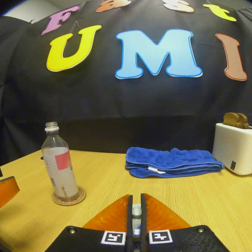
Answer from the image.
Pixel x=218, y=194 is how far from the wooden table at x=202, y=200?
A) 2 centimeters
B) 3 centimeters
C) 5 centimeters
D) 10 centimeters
C)
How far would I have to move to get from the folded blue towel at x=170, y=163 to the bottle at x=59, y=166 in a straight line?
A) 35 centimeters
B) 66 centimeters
A)
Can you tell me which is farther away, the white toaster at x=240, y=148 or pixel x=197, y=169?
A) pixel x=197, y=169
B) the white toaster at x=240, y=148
A)
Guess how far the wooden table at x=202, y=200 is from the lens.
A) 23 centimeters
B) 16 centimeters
A)
